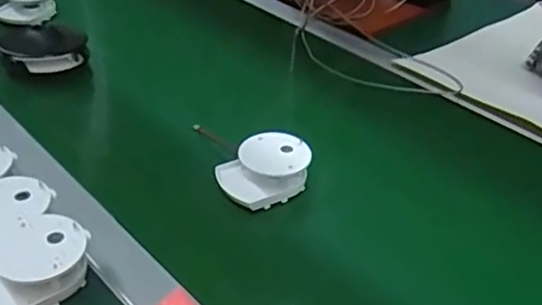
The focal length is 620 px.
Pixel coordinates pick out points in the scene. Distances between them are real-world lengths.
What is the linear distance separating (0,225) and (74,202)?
0.056 m

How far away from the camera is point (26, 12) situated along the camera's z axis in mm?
843

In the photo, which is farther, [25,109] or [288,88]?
[288,88]

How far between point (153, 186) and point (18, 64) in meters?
0.453

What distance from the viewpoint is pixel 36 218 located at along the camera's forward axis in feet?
1.483

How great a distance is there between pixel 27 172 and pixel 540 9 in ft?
2.617

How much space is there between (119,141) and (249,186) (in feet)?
2.013

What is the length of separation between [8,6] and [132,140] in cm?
33.4

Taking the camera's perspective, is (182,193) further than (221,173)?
Yes

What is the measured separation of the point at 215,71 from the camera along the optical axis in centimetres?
104.7

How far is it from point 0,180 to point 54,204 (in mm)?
50

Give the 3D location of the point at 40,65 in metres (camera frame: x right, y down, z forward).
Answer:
(-0.251, -0.095, 0.677)

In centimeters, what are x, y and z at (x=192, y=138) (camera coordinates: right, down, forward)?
(-13.8, -2.5, 108.0)

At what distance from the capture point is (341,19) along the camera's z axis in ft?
2.850

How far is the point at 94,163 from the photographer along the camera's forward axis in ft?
3.605

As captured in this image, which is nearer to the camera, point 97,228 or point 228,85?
point 97,228

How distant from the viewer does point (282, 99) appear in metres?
1.036

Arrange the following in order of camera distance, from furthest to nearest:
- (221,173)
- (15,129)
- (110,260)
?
(15,129) → (221,173) → (110,260)

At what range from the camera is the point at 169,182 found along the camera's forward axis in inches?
42.96

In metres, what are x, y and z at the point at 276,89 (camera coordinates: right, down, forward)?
(0.009, -0.106, 1.035)

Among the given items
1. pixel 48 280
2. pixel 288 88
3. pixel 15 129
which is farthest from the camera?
pixel 288 88

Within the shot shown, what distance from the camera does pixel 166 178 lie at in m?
1.090

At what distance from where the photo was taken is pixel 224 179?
548 mm
